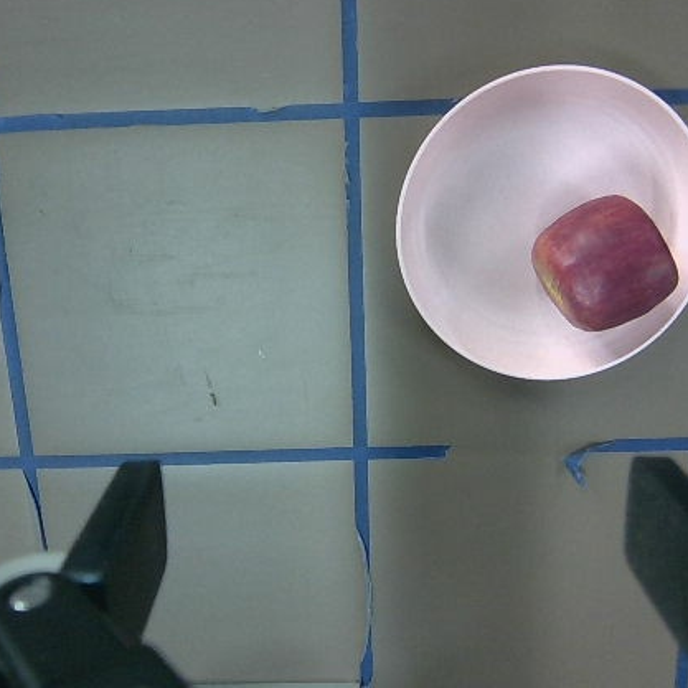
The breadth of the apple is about 6.9 cm.
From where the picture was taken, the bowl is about 48.0 cm away.
